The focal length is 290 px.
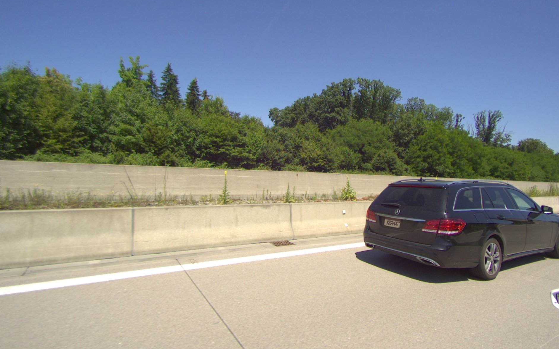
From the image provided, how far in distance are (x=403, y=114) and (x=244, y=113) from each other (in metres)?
32.8

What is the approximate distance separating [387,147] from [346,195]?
50.8m

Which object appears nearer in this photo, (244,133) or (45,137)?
(45,137)

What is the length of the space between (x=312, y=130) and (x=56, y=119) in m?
27.8

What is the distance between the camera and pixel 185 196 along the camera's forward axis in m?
8.09

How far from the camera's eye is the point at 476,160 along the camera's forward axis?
186 feet

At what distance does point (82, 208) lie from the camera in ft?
20.2

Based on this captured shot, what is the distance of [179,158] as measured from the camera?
27.7 meters

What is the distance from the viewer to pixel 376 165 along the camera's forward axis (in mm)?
46928

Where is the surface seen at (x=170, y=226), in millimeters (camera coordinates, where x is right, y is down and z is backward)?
(-2174, 1009, -5827)

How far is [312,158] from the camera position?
37.1 meters

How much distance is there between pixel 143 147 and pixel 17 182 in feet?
71.1

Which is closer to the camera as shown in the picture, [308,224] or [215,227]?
[308,224]

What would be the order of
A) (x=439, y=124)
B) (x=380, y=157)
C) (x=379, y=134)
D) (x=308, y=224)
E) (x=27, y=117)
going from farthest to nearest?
1. (x=439, y=124)
2. (x=379, y=134)
3. (x=380, y=157)
4. (x=27, y=117)
5. (x=308, y=224)

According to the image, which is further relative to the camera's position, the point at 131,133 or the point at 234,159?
the point at 234,159

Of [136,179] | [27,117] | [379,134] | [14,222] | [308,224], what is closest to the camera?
[308,224]

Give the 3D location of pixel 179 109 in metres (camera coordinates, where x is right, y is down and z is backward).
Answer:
(-10.69, -6.69, -31.36)

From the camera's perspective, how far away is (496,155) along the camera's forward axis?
228 ft

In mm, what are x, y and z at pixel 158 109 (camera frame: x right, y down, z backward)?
(-12743, -6587, -30798)

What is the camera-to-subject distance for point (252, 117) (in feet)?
124

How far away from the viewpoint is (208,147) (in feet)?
102

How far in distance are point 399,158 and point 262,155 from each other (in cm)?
2496

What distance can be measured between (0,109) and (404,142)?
55364mm
